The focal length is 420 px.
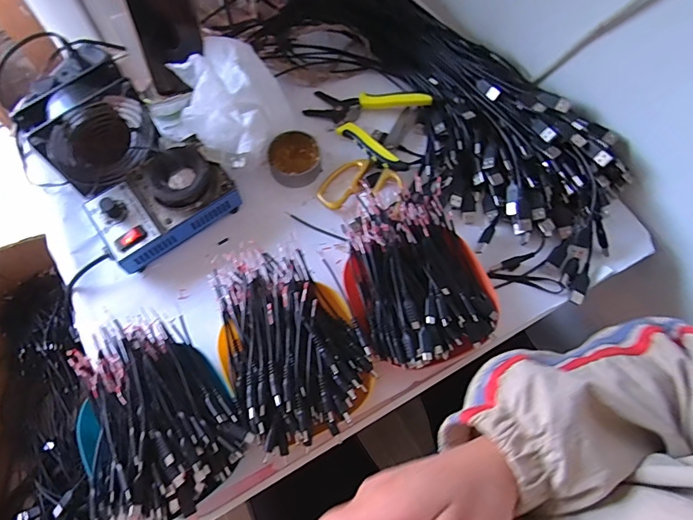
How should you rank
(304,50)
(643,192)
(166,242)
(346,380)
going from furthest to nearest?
(304,50)
(643,192)
(166,242)
(346,380)

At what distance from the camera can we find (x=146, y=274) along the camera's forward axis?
0.456m

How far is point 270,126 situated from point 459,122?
0.727ft

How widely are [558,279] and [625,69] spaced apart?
224 mm

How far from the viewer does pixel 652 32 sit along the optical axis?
41.3 centimetres

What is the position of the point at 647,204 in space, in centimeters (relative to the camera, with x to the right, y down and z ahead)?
(32.7, -6.1, 49.9)

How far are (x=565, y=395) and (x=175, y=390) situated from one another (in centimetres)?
30.2

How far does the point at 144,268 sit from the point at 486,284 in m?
0.367

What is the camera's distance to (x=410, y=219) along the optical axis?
438 millimetres

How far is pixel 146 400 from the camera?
1.163 feet

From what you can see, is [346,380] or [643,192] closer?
[346,380]

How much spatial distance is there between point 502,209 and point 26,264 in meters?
0.712

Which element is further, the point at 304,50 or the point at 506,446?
the point at 304,50

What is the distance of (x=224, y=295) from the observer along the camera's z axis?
414 millimetres

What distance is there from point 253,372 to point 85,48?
0.490m

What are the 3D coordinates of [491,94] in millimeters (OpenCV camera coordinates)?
(168, -195, 517)

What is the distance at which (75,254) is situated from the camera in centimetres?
45.4

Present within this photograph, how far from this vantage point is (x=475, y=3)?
58.8 cm

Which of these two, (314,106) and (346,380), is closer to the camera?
(346,380)

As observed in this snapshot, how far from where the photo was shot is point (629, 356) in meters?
0.343

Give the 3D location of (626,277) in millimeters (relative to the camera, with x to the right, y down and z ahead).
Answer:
(364, 23, 594)

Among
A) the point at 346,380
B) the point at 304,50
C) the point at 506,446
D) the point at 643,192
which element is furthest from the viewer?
the point at 304,50

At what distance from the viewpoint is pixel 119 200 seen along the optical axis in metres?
0.441
